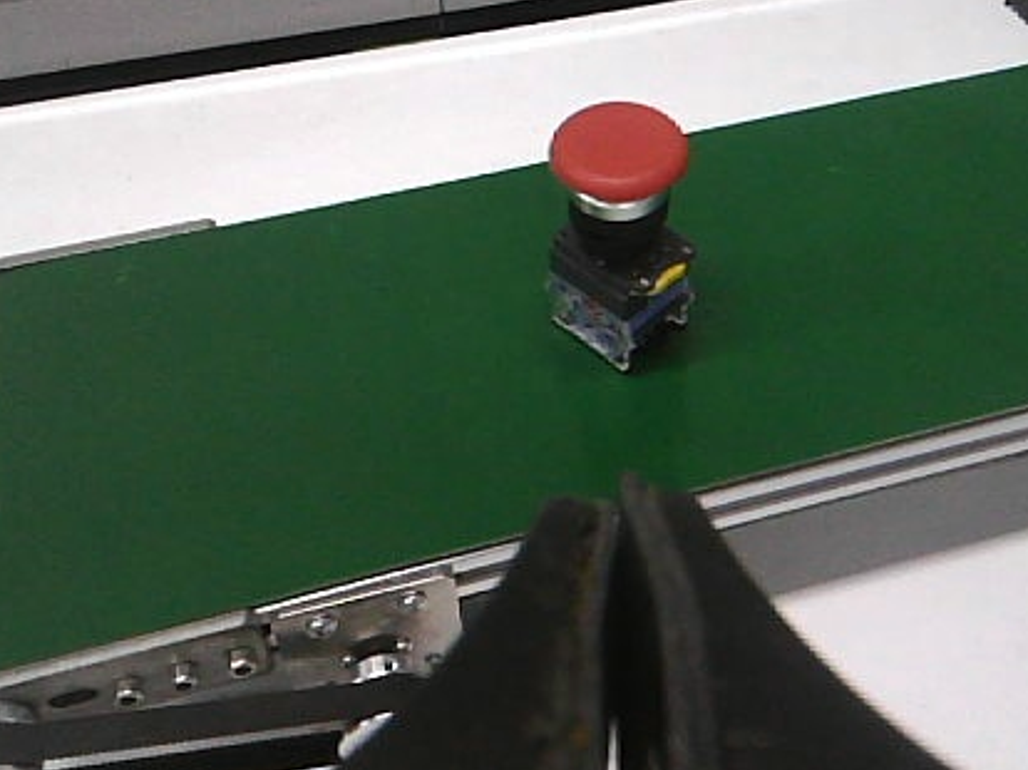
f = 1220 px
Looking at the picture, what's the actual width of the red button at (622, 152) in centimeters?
3.6cm
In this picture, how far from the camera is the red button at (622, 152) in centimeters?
32.7cm
